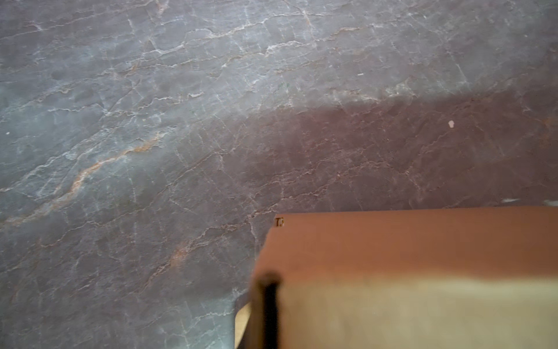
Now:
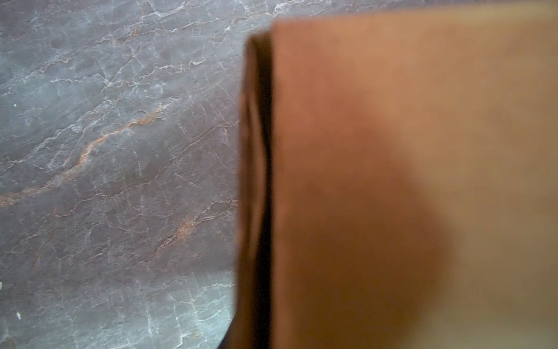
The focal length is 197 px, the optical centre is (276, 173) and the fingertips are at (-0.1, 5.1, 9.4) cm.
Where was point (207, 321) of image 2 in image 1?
out of view
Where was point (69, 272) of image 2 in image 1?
[51, 307]
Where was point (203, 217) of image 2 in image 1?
[198, 243]
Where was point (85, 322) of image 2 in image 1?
out of view
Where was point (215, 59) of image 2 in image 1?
[212, 92]
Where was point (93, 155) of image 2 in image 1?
[86, 182]
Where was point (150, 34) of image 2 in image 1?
[150, 68]
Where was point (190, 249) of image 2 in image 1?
[184, 277]
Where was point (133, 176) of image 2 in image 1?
[127, 203]
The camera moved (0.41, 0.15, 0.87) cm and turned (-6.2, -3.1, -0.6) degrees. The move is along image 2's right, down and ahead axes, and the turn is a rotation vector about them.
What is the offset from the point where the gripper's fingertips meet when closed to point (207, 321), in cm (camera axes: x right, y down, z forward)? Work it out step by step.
Match in image 1: out of view, so can't triangulate
Estimated depth: about 14.9 cm
Right of the camera: about -5.3 cm
Down from the camera: about 10.5 cm
From the fingertips = (right, down, depth) - fingertips = (-5.3, 10.5, 14.9) - (-0.1, 5.1, 9.4) = (-5.2, 5.4, 5.5) cm
Would closing now pinch that exact spot? no
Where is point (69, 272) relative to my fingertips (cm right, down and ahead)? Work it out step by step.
Match in image 1: (51, 307)
Lens distortion: small
Without the rotation = (51, 307) rotated by (6.2, 3.1, 0.6) degrees = (85, 270)
Disparity in x = 85 - 69 = 16 px
Pixels from centre = 85 - 276 = -191 px
Depth = (focal length * move right - pixels from centre * move ahead) / disparity = (197 * 0.41 - (-191) * 0.87) / 16 = (80.77 - (-166.17)) / 16 = 246.94 / 16 = 15.4 cm
Right of the camera: about -16.3 cm
Down from the camera: about 7.3 cm
From the fingertips = (right, down, depth) - fingertips = (-16.3, 7.3, 15.4) - (-0.1, 5.1, 9.4) = (-16.2, 2.2, 6.0) cm
Would closing now pinch that exact spot? no
